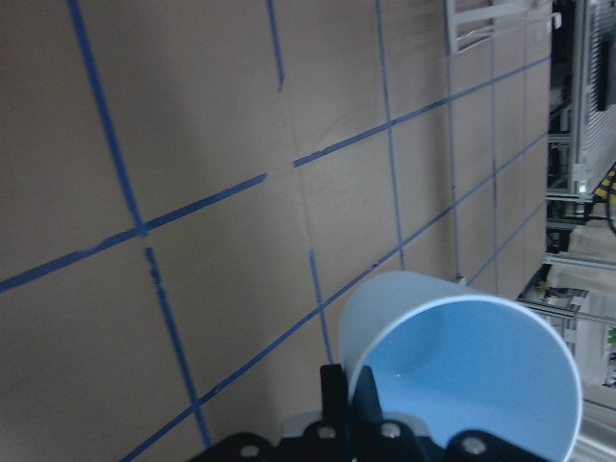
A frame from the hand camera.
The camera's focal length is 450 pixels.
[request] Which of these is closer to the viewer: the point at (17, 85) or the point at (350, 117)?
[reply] the point at (17, 85)
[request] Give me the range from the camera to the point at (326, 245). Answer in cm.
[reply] 71.3 centimeters
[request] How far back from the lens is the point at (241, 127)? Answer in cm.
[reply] 55.9 centimeters
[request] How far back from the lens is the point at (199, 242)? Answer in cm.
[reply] 53.4 centimeters
